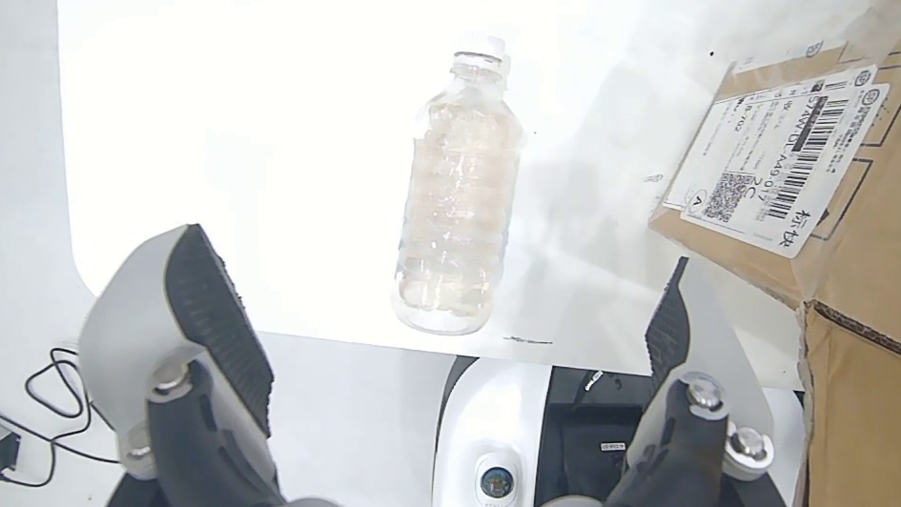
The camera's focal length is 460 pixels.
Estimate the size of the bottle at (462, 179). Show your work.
Actual size ≈ 19.9 cm
Endpoints: (442, 332), (482, 38)
Size in the image = √((482 - 442)² + (332 - 38)²) = 297 px
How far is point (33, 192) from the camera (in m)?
0.985
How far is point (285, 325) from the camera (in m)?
0.349
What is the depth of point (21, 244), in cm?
101.1
